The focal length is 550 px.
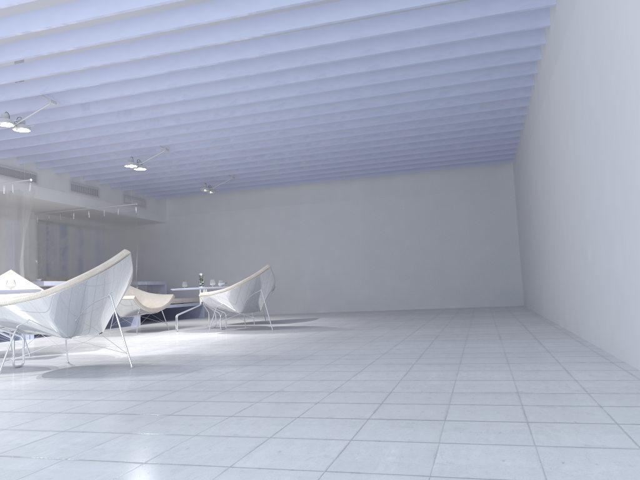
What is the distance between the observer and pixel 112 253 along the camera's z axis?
9.07m

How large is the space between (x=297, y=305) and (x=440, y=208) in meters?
3.29

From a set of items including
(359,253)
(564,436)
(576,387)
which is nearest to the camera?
(564,436)

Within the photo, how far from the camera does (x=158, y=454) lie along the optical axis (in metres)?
1.55

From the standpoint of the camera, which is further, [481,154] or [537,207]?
[481,154]

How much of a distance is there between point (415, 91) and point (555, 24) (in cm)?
205

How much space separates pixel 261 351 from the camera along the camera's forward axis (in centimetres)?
412

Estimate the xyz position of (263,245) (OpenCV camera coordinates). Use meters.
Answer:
(-1.13, 0.11, 11.11)

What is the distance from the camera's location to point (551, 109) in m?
4.70

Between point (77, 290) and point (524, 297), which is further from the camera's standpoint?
point (524, 297)

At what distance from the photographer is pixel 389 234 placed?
10.4 meters

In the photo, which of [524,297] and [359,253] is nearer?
[524,297]

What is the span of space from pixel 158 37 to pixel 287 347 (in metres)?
2.77

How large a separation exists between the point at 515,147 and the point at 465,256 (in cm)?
233

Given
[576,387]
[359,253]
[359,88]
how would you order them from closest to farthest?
1. [576,387]
2. [359,88]
3. [359,253]

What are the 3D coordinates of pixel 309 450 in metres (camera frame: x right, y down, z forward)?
(-0.03, 0.58, 1.52)

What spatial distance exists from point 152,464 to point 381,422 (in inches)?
28.6

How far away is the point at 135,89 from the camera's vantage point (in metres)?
5.48

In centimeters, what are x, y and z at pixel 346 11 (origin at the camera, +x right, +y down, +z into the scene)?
(20, -172, 417)

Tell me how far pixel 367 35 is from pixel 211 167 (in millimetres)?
5126

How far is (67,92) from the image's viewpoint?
5.71 meters

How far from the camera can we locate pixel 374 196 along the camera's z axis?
10.6 metres

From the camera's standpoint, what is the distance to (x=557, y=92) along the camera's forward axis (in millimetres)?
4309
